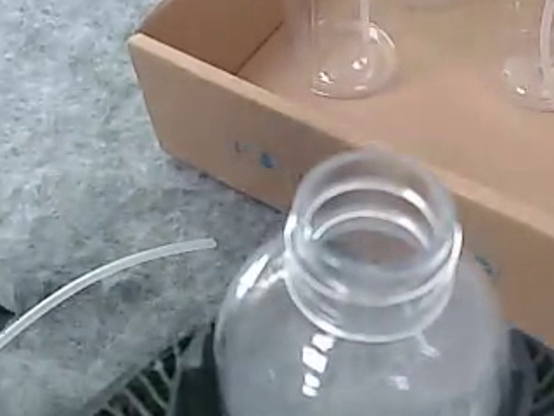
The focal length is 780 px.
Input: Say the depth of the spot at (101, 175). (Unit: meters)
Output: Somewhere near 0.272 m.
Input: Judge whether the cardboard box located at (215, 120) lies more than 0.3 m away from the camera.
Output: No
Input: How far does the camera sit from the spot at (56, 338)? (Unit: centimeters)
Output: It's roughly 23.8 cm from the lens.
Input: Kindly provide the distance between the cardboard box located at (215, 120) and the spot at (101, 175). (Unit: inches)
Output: My estimate is 2.3 in.
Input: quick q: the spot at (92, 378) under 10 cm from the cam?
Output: No
